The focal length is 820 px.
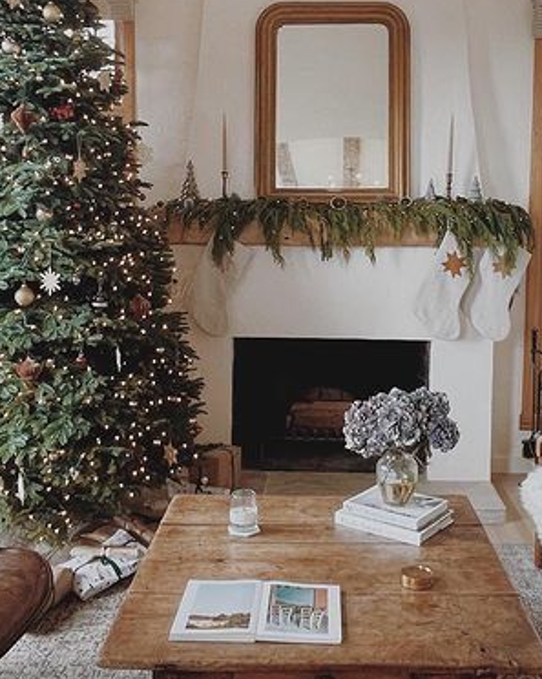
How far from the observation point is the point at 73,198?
3173 mm

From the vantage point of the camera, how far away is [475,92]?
13.9 ft

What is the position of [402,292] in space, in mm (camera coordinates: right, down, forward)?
(693, -250, 4276)

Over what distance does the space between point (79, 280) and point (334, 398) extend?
1902 mm

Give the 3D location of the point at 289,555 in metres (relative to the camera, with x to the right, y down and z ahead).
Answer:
(0.05, 0.59, 2.31)

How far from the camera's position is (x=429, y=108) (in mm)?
4203

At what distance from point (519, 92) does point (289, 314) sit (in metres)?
1.71

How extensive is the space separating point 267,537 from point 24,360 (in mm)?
1237

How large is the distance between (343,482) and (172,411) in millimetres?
1267

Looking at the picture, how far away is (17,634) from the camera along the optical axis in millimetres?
2293

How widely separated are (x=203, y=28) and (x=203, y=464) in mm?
2224

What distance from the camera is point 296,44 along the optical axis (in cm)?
421

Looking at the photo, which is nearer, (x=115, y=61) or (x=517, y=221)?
(x=115, y=61)

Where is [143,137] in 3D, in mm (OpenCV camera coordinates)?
(-689, -1099, 4420)

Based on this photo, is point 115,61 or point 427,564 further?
point 115,61

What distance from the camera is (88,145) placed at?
126 inches

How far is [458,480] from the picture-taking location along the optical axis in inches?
171

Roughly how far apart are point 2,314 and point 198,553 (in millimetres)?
1309

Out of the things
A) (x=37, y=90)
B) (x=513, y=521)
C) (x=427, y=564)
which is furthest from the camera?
(x=513, y=521)

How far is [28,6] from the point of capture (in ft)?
10.2

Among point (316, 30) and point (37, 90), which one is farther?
point (316, 30)

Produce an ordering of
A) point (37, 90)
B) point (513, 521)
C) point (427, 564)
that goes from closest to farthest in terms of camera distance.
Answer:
point (427, 564) → point (37, 90) → point (513, 521)

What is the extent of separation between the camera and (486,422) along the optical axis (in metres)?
4.30
